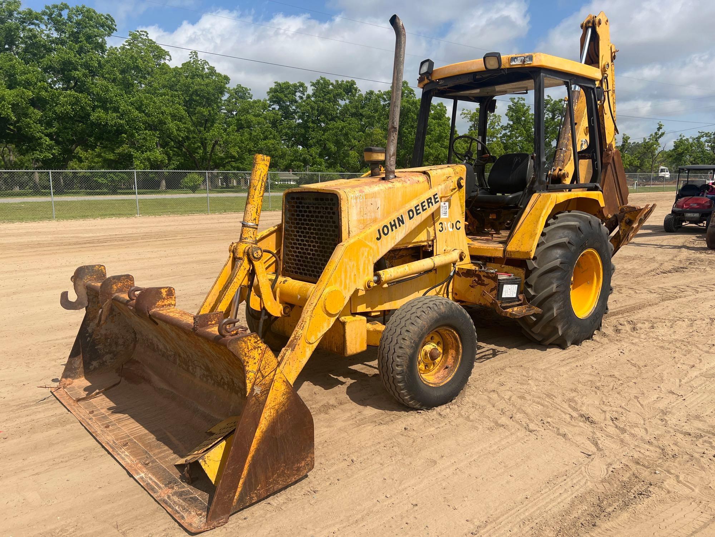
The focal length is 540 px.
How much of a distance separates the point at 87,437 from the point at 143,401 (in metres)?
0.47

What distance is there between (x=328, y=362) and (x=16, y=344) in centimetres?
338

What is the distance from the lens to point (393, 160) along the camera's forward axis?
445 centimetres

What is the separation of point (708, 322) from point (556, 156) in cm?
267

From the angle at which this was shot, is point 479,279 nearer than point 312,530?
No

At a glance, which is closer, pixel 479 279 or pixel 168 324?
pixel 168 324

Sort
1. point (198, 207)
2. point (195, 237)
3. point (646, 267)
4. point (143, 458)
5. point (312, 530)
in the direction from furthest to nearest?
point (198, 207)
point (195, 237)
point (646, 267)
point (143, 458)
point (312, 530)

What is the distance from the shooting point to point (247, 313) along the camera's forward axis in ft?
16.3

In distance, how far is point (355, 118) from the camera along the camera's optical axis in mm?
45406

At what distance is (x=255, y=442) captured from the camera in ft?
9.53

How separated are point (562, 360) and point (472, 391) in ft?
4.24

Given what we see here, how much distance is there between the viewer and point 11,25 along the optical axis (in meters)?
34.8

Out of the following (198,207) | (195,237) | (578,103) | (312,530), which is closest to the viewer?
(312,530)

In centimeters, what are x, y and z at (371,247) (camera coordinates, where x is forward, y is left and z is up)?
(396, -10, 16)

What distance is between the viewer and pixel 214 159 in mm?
38031

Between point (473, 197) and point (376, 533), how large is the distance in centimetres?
383

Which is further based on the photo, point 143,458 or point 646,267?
point 646,267

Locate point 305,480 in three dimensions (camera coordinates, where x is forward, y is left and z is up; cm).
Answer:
(326, 31, -128)

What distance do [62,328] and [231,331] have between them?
4203mm

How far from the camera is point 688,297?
761 centimetres

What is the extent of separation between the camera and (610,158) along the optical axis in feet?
22.6

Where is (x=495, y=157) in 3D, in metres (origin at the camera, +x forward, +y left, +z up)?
(6.34, -1.63, 1.31)

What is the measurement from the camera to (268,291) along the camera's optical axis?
13.3 feet
